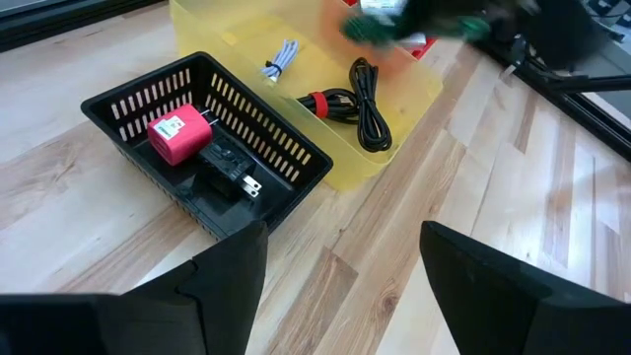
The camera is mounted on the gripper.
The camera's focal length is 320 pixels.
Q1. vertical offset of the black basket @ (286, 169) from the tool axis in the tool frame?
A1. down 3.6 cm

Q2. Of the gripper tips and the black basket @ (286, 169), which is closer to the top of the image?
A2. the black basket @ (286, 169)

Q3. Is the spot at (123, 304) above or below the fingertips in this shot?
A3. below

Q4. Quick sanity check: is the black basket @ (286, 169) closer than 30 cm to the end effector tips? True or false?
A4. true

